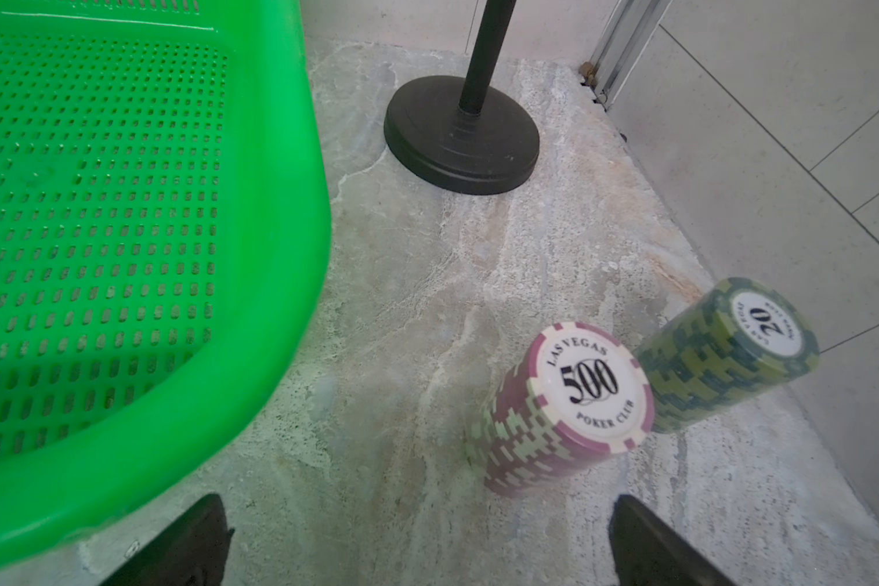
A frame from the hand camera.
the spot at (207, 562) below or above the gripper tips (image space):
Below.
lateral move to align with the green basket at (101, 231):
Left by 15 cm.
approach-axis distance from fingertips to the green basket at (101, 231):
12 cm.
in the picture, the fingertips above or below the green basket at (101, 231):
Below.
